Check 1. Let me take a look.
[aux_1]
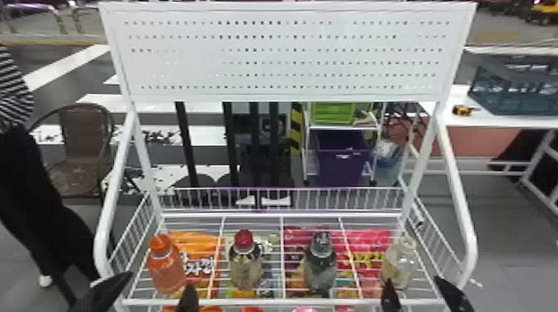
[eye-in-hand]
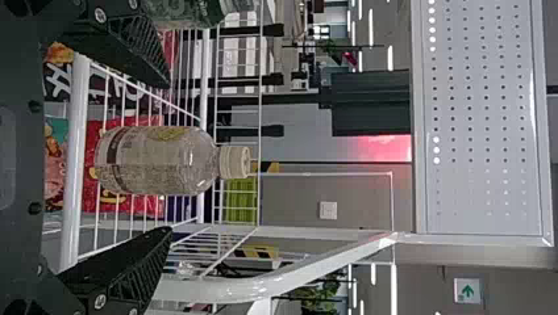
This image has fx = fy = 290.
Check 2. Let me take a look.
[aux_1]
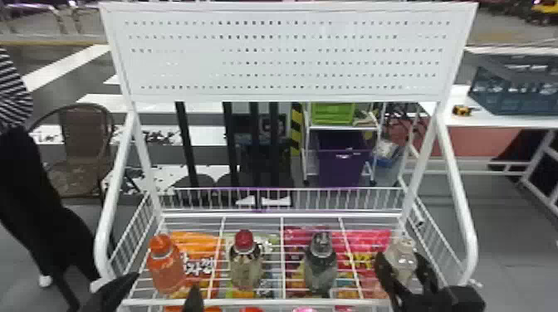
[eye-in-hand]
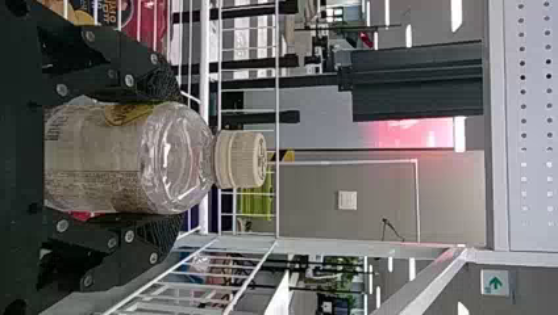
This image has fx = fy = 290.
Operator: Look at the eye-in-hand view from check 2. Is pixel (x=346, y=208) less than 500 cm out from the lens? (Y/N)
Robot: Y
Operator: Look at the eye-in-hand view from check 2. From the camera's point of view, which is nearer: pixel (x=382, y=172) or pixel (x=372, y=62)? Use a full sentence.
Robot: Of pixel (x=382, y=172) and pixel (x=372, y=62), the shallower in depth is pixel (x=372, y=62).
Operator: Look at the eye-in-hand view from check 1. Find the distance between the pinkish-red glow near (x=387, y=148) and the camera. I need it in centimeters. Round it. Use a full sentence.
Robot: Relative to the camera, the pinkish-red glow near (x=387, y=148) sits at a depth of 205 cm.
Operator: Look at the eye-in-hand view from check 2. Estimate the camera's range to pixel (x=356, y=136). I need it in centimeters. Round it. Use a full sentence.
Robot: Pixel (x=356, y=136) sits 197 cm from the camera.
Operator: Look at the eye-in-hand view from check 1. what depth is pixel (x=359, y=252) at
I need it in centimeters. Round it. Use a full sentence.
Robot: Judging by eye, pixel (x=359, y=252) is 33 cm from the camera.
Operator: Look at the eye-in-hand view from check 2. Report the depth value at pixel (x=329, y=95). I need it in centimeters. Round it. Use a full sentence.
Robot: Judging by eye, pixel (x=329, y=95) is 203 cm from the camera.
